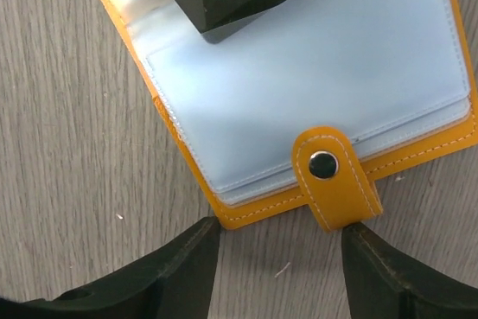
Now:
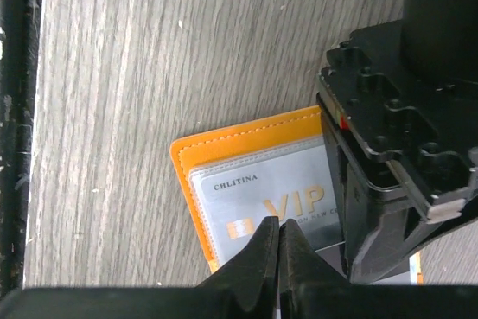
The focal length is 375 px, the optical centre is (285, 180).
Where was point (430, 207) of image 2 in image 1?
moved
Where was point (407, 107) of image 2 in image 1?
moved
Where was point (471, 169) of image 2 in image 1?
moved
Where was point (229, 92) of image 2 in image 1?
out of view
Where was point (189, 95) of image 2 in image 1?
out of view
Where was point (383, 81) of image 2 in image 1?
moved
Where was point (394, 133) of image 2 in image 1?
moved
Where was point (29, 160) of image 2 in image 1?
out of view
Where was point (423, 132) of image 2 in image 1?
moved
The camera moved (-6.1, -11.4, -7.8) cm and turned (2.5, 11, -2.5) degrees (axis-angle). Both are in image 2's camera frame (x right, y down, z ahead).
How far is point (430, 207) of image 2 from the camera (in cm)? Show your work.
In image 1: it moved, so can't triangulate
Estimated depth ≈ 8.7 cm
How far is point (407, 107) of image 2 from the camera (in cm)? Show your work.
In image 1: it moved, so can't triangulate
Estimated depth ≈ 10.0 cm
